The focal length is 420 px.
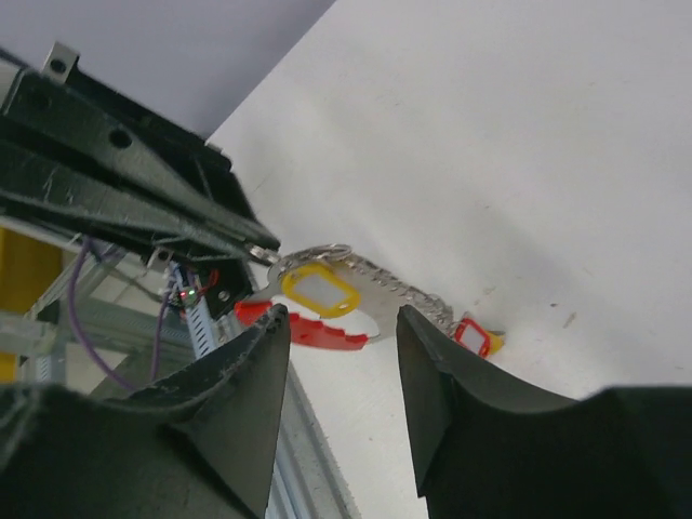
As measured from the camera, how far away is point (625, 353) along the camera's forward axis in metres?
0.29

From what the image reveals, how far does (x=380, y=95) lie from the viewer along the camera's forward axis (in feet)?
1.75

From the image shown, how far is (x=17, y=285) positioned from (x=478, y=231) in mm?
2774

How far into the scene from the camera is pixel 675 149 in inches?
12.61

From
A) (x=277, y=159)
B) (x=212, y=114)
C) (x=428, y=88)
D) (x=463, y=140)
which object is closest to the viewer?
(x=463, y=140)

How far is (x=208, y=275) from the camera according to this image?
0.58 m

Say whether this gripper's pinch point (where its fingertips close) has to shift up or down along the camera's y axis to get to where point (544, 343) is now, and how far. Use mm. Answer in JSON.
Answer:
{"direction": "down", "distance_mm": 44}

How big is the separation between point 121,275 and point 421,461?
2.804ft

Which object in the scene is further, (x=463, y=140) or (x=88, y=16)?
(x=88, y=16)

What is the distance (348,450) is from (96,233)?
0.912 feet

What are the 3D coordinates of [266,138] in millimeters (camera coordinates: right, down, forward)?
(-123, -188, 638)

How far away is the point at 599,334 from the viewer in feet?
0.99

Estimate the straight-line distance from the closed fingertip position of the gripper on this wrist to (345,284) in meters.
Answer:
0.05

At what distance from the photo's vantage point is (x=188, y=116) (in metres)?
0.76

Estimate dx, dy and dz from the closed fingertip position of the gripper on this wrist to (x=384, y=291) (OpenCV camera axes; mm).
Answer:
(19, -3, 58)

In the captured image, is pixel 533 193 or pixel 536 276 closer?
pixel 536 276

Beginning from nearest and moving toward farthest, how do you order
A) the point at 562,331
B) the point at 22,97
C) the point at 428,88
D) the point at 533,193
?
1. the point at 22,97
2. the point at 562,331
3. the point at 533,193
4. the point at 428,88

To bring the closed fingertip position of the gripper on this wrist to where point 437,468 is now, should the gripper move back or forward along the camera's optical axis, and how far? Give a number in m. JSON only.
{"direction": "back", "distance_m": 0.066}

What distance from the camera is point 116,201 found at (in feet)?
0.59

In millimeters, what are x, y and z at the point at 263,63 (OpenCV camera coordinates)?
(-152, -360, 755)

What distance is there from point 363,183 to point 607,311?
0.28 meters

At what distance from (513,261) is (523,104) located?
0.545 feet

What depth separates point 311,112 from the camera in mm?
599

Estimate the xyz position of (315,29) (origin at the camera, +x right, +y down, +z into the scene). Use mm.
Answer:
(-53, -380, 683)

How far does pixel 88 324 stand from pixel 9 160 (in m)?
0.82

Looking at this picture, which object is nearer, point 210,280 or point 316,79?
point 210,280

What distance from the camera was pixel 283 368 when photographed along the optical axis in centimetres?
12.9
